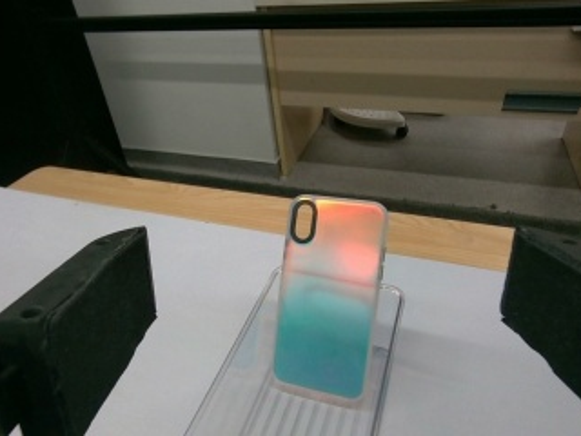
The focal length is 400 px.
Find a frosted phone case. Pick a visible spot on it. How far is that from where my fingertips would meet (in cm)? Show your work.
Where the fingertips would meet: at (324, 240), depth ≈ 11.2 cm
Frosted phone case: at (334, 253), depth ≈ 28.5 cm
Forward = object depth − fingertip depth = 28.5 − 11.2 = 17.3 cm
Right of the fingertips ≈ 2.2 cm
Down from the fingertips ≈ 2.0 cm
Straight-line distance = √(forward² + right² + down²) = √(17.3² + 2.2² + 2.0²) = 17.6 cm
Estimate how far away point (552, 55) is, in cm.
113.3
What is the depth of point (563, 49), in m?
1.116
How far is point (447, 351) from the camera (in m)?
0.318
